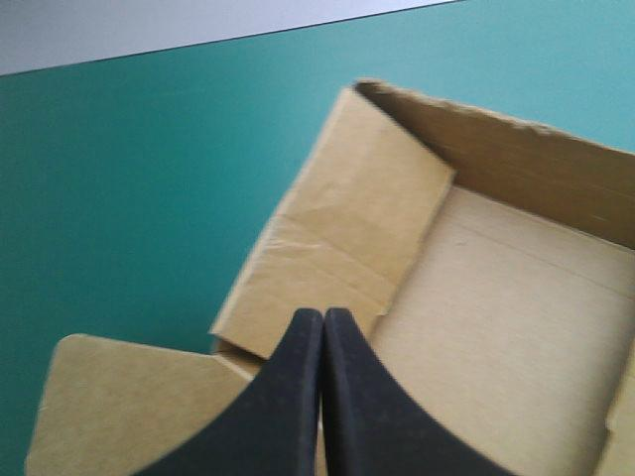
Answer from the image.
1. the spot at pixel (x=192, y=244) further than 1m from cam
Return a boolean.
false
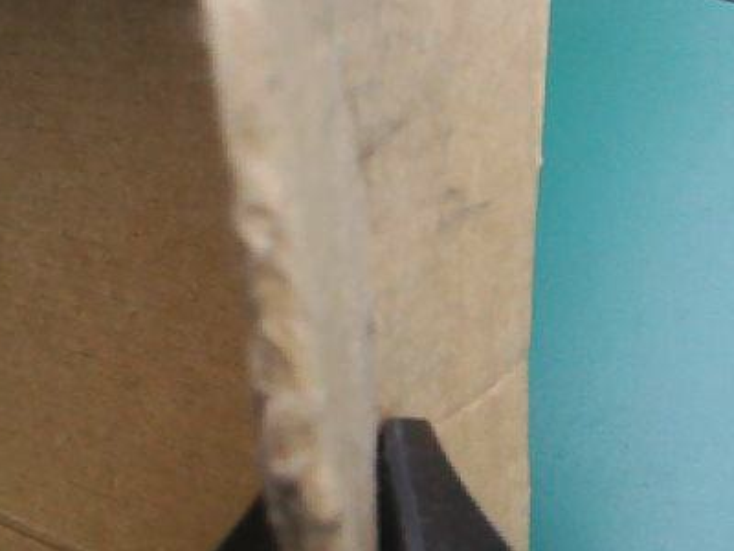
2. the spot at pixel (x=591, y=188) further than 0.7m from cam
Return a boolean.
false
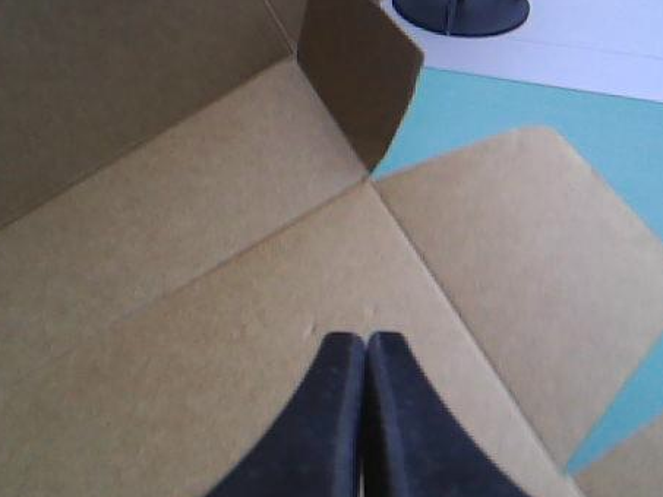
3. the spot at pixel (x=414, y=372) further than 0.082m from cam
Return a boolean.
true
